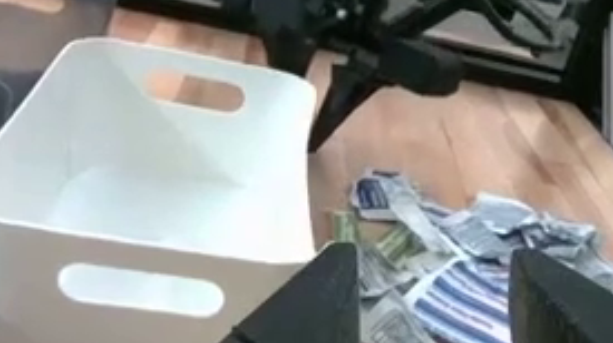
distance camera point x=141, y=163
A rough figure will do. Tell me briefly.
Close to 45 centimeters.
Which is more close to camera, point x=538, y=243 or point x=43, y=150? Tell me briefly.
Point x=43, y=150, by the look of it.
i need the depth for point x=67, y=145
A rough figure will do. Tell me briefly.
Estimated at 41 centimeters.
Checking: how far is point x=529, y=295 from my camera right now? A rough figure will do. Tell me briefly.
Around 9 centimeters.
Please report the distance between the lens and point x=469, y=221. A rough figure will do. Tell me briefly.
Roughly 46 centimeters from the viewpoint.
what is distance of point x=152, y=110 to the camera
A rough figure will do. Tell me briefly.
Close to 44 centimeters.
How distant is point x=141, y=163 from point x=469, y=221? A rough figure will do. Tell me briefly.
Close to 21 centimeters.
